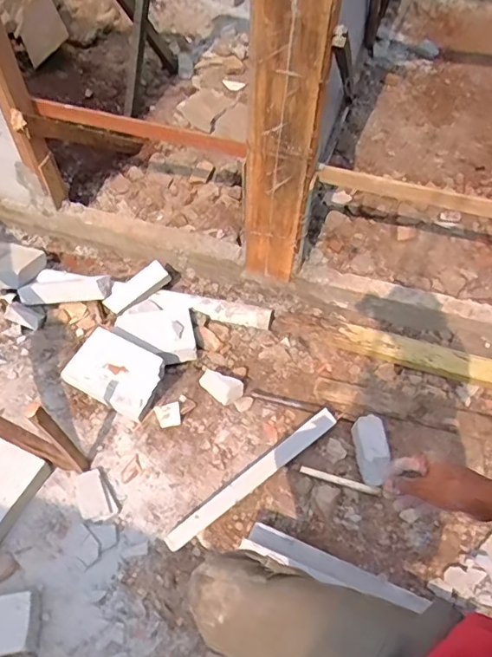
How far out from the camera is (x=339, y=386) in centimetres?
169.3

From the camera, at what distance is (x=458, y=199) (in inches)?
60.55

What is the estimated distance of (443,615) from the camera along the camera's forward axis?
51.3cm

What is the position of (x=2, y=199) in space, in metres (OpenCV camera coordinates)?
(-0.948, -0.500, 2.006)

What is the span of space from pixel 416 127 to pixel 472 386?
4.283 feet

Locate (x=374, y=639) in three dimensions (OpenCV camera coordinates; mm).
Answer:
(130, 315, 523)

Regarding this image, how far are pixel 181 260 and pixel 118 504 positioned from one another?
93.5 centimetres

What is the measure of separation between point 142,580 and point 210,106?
6.410 feet

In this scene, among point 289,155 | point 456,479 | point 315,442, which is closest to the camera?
point 456,479

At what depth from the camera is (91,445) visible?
1537 millimetres

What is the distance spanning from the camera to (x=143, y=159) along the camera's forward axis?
231.8cm

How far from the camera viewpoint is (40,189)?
1.902m

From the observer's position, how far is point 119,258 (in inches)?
80.90

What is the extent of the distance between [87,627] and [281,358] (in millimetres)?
975

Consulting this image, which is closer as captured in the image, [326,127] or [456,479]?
[456,479]

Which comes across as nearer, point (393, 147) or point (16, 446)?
point (16, 446)

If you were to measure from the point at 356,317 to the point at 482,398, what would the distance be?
51.5cm

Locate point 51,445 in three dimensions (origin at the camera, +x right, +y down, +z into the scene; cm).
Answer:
(-53.9, 32.3, 143.1)

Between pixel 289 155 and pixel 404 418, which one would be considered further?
pixel 404 418

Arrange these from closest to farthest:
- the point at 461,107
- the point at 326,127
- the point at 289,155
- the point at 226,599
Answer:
the point at 226,599
the point at 289,155
the point at 326,127
the point at 461,107

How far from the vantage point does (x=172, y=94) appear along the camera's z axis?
2.492 meters

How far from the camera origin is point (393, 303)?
182.9cm

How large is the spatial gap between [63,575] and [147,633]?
10.32 inches
